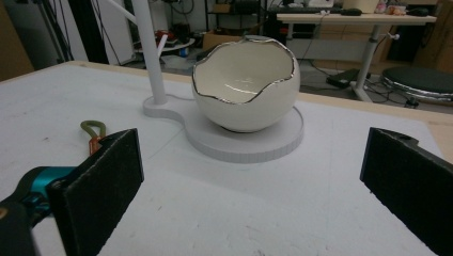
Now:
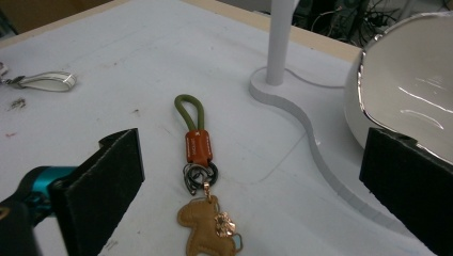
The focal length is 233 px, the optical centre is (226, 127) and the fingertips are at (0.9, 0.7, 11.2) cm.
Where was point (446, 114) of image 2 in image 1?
[255, 96]
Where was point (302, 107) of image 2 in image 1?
[178, 111]
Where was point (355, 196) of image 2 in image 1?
[216, 150]
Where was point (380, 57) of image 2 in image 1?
[208, 70]
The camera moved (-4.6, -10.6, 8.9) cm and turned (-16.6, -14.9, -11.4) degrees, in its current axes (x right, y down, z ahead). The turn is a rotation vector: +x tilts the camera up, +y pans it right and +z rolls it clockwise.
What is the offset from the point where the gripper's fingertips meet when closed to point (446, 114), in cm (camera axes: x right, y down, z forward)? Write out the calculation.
In image 1: (255, 96)
Lens distortion: small
Without the rotation = (255, 96) rotated by (16.6, 14.9, 11.4) degrees = (340, 31)
Disparity in x = 340 - 446 = -106 px
Pixels from centre = 340 - 226 = 114 px
Depth = (focal length * move right - pixels from centre * move ahead) / disparity = (233 * (-4.6) - 114 * 8.9) / (-106) = (-1071.8 - 1014.6) / (-106) = -2086.4 / (-106) = 19.7 cm
Right of the camera = (x - centre x) * depth / focal length = (446 - 226) * 19.7 / 233 = 18.6 cm
Down from the camera = (y - centre y) * depth / focal length = (114 - 127) * 19.7 / 233 = -1.1 cm
Offset = (right, down, depth) - fingertips = (18.6, -1.1, 19.7) - (0.9, 0.7, 11.2) = (17.7, -1.8, 8.5) cm
Would closing now pinch that exact spot? no
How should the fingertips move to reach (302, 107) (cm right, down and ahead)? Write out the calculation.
In image 1: (178, 111)
Lens distortion: small
Without the rotation = (178, 111) rotated by (16.6, 14.9, 11.4) degrees = (249, 37)
Disparity in y = 37 - 107 = -70 px
Pixels from centre = 37 - 127 = -90 px
Depth = (focal length * move down - pixels from centre * move ahead) / disparity = (233 * (-10.6) - (-90) * 8.9) / (-70) = (-2469.8 - (-801)) / (-70) = -1668.8 / (-70) = 23.8 cm
Right of the camera = (x - centre x) * depth / focal length = (302 - 226) * 23.8 / 233 = 7.8 cm
Down from the camera = (y - centre y) * depth / focal length = (107 - 127) * 23.8 / 233 = -2.0 cm
Offset = (right, down, depth) - fingertips = (7.8, -2.0, 23.8) - (0.9, 0.7, 11.2) = (6.9, -2.7, 12.6) cm
Would closing now pinch that exact spot? no
